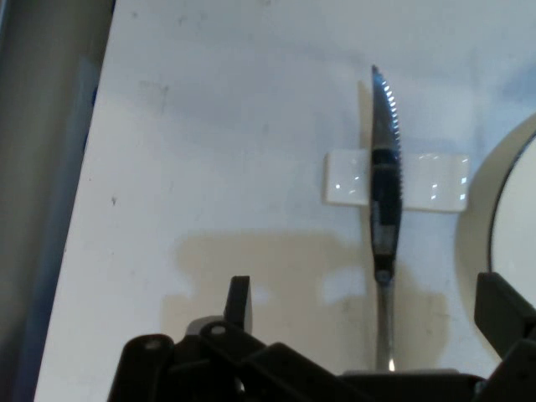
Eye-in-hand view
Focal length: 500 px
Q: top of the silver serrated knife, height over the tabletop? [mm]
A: 19mm.
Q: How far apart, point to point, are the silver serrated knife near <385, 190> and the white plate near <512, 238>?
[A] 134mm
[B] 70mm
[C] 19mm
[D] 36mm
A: B
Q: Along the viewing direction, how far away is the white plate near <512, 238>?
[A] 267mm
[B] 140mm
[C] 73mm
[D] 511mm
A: A
